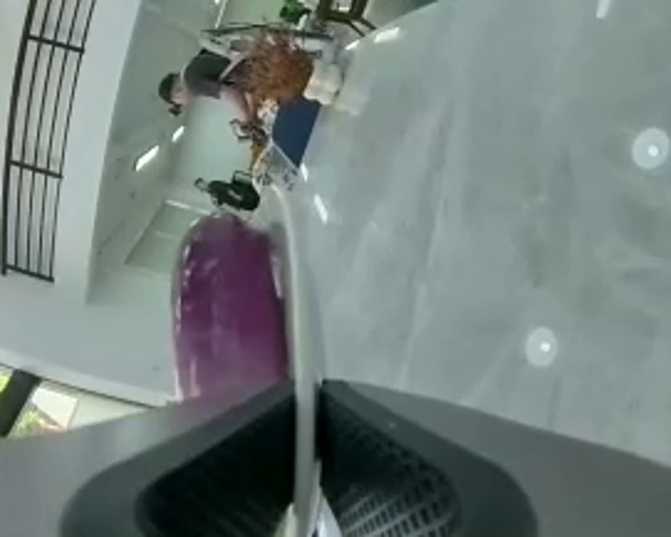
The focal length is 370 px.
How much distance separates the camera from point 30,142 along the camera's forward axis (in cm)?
356.9

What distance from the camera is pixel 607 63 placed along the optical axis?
0.202 m

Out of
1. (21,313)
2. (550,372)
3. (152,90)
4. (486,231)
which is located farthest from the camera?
(152,90)

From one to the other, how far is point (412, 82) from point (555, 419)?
1.502 ft

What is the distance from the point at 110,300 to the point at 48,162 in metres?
2.061

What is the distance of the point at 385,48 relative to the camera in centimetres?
62.3

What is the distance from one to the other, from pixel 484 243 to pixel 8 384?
5.114m

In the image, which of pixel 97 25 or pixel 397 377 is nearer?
pixel 397 377

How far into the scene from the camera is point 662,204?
0.167 meters

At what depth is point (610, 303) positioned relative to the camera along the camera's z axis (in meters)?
0.192

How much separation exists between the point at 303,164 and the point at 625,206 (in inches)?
38.34

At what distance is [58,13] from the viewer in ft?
9.615

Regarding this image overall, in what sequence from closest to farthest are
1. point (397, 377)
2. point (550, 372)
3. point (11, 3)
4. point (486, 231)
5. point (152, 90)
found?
point (550, 372) < point (486, 231) < point (397, 377) < point (11, 3) < point (152, 90)

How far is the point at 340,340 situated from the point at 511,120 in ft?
1.203

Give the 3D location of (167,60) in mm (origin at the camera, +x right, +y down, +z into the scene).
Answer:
(-2498, -3019, 4663)

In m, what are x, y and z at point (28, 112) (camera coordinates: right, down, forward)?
(-3.666, -1.738, 3.395)

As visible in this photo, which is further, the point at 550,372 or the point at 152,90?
the point at 152,90

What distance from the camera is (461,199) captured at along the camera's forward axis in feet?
1.131

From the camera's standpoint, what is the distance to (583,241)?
21.6 cm

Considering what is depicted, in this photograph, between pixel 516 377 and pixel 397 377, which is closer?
pixel 516 377

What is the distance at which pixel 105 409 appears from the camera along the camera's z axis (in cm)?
389.4

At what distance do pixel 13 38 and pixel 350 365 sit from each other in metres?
5.145

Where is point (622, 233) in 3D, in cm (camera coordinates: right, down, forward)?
(16.7, -1.5, 18.9)
